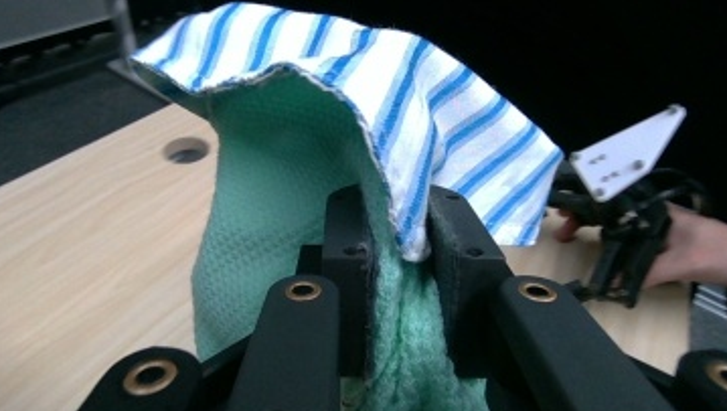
Depth-wise, of the point at (x=476, y=298) and the point at (x=574, y=183), the nearer is the point at (x=476, y=298).
Relative to the camera, the point at (x=27, y=248) sits at a depth of 37 cm.
In camera coordinates, the point at (x=241, y=130) has a depth of 11 cm.
The point at (x=478, y=377) lies at roughly 8 cm from the camera.
